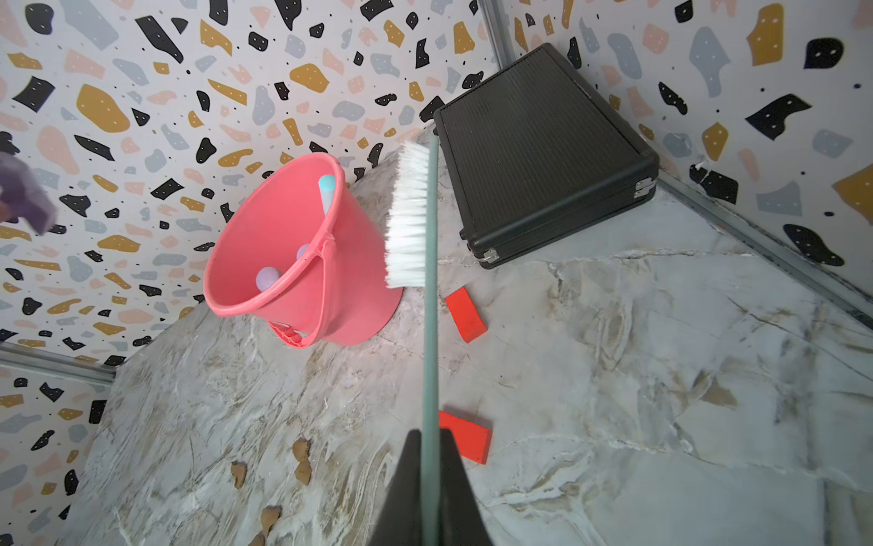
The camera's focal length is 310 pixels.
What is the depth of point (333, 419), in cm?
40.2
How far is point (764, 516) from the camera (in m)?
0.208
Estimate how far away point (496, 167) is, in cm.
39.6
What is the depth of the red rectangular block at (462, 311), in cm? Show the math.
True size ≈ 6.1 cm
Edges: (452, 293), (477, 337)
Apparent size = sqrt((477 - 452)^2 + (337 - 293)^2) = 51 px
Depth = focal length * true size / apparent size = 310 * 6.1 / 51 = 37.1 cm
